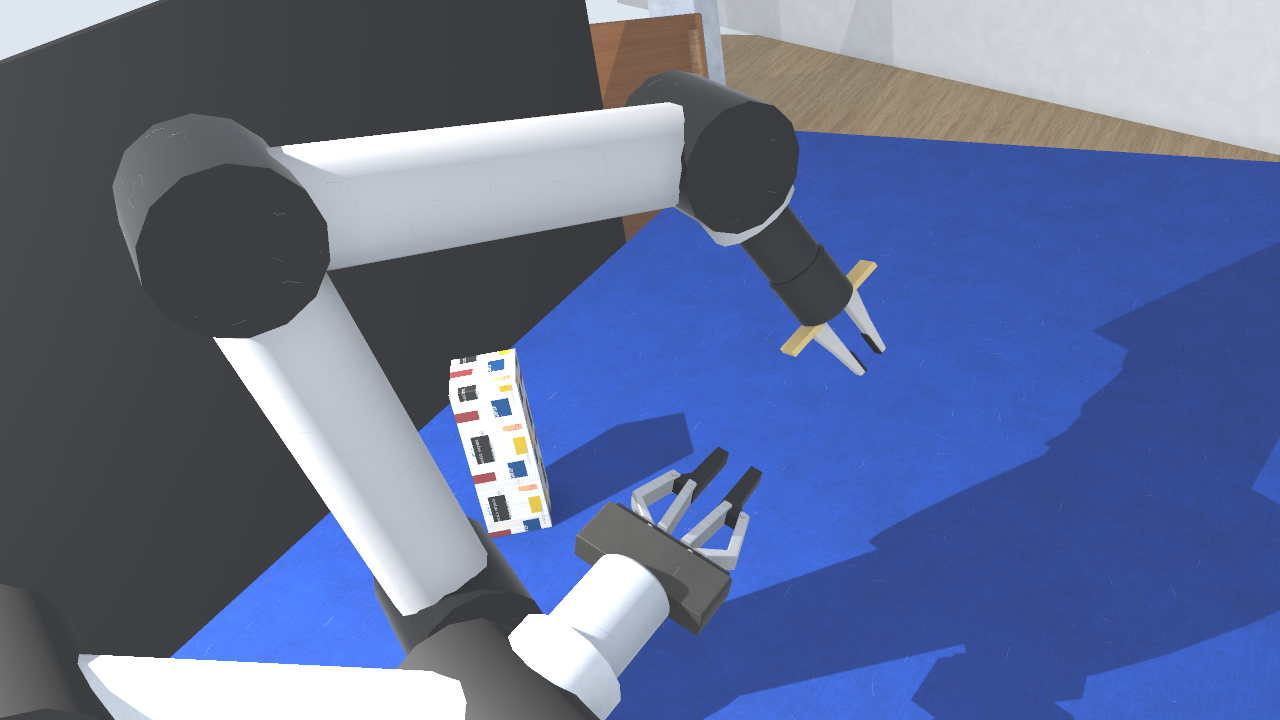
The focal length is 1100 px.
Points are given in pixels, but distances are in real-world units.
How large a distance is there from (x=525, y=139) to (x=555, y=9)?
4.422 ft

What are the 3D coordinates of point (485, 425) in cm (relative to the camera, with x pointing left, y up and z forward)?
(15.4, -6.5, 109.0)

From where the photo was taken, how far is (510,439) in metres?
1.102

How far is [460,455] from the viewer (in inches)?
51.22

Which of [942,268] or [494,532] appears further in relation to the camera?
[942,268]

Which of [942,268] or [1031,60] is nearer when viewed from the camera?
[942,268]

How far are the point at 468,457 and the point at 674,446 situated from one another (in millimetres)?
259

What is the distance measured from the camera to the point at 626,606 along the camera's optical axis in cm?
70.1

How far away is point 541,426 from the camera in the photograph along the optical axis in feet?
4.354

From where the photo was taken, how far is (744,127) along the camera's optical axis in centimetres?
83.3

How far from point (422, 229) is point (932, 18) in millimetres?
3998

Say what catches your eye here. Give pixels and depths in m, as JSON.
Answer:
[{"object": "box", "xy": [500, 442], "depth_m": 1.102}]

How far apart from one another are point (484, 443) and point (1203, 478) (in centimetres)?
71.5

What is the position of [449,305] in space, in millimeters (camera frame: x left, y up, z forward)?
(328, 94, 1885)

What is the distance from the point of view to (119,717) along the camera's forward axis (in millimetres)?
536

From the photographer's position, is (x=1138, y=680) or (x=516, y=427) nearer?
(x=1138, y=680)

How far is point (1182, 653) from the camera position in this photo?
0.915m

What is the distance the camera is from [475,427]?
1.090 metres
